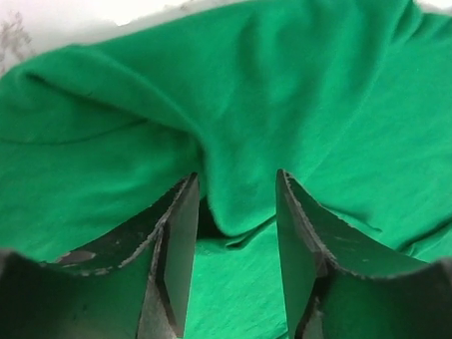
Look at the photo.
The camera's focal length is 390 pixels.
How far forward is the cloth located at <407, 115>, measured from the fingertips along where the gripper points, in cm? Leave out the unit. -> 8
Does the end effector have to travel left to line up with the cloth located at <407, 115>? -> no
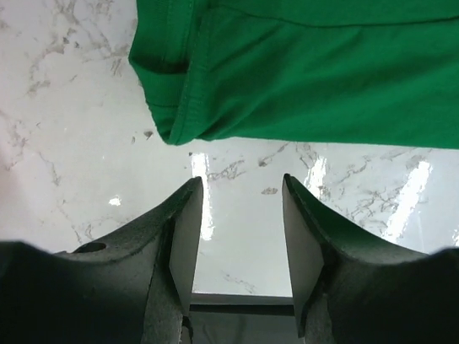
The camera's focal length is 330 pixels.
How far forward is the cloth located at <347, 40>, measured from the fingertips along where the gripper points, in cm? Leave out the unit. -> 5
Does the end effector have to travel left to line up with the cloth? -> no
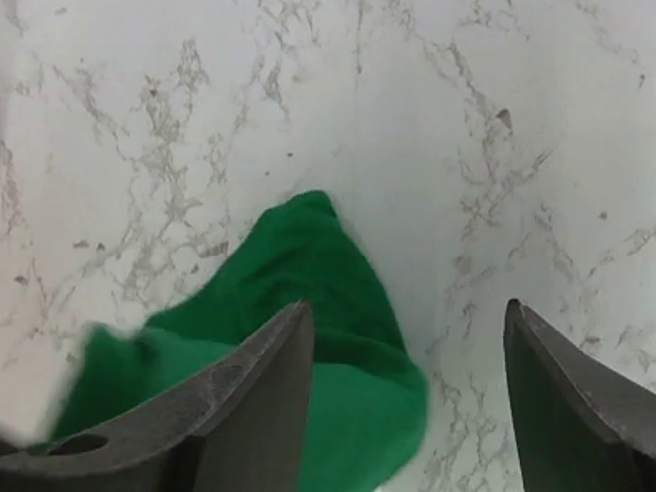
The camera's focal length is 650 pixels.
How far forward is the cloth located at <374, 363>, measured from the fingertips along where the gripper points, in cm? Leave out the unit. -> 12
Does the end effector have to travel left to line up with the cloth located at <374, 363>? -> yes
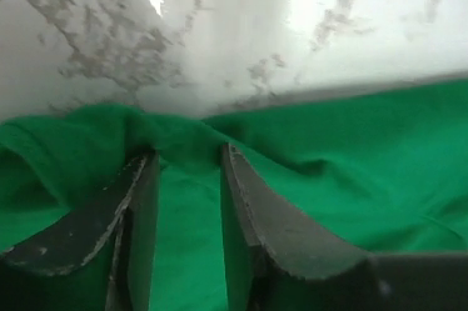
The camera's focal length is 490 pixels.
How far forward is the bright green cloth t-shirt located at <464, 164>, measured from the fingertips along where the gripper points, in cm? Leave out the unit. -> 3
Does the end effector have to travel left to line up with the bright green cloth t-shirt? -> no
